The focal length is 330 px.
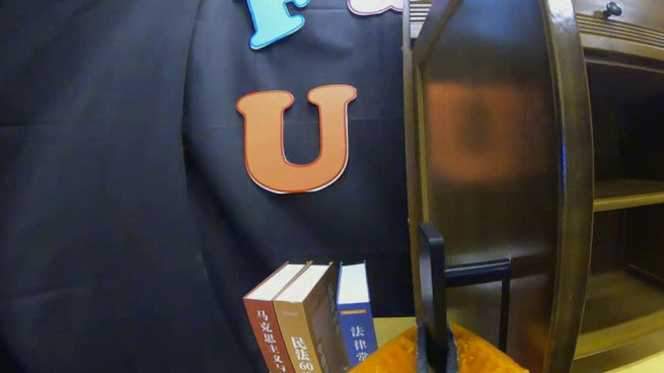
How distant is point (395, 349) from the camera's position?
114 millimetres

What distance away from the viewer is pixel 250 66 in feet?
2.684

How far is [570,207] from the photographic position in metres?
0.096

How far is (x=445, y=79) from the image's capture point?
23.4 cm

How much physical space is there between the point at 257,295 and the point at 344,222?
0.440 meters

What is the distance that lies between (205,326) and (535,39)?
3.157 ft

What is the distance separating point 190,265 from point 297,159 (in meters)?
0.431

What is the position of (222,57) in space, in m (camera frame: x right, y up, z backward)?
(-0.342, 0.399, -0.830)

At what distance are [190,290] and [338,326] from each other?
1.690ft

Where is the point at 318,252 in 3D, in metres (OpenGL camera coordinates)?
(-0.039, -0.187, -0.805)

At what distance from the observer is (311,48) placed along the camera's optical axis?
78.7 cm

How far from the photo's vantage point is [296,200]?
0.804 meters

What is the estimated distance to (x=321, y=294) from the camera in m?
0.413

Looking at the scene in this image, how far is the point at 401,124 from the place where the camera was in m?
0.750

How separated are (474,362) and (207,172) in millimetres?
854

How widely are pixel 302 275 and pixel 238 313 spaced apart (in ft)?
1.865

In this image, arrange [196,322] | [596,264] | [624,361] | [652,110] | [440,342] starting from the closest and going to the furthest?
[440,342] < [624,361] < [652,110] < [596,264] < [196,322]

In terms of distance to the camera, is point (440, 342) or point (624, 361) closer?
point (440, 342)

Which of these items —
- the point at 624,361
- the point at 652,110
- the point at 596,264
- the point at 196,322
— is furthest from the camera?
the point at 196,322

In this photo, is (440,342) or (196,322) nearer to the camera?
(440,342)

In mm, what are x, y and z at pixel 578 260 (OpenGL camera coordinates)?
(92, -35, -95)

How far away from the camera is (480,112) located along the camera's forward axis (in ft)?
0.568
